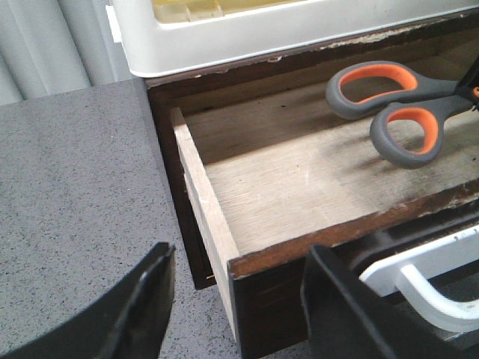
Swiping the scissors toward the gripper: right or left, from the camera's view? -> left
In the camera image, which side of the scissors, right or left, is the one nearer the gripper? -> left
